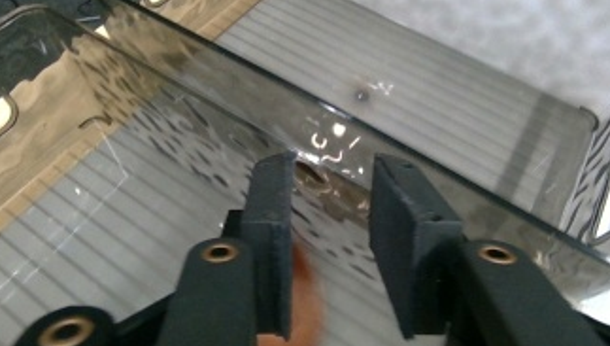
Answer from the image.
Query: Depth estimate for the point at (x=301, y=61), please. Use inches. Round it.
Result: Roughly 10 in.
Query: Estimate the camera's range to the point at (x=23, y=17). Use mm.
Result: 173 mm.
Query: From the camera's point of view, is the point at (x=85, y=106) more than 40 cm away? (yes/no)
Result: No
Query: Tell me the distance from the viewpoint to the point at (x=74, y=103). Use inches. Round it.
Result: Approximately 8 in.
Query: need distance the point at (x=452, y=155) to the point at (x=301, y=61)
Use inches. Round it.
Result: Around 4 in, point to point.
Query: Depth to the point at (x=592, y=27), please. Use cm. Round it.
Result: Approximately 22 cm.
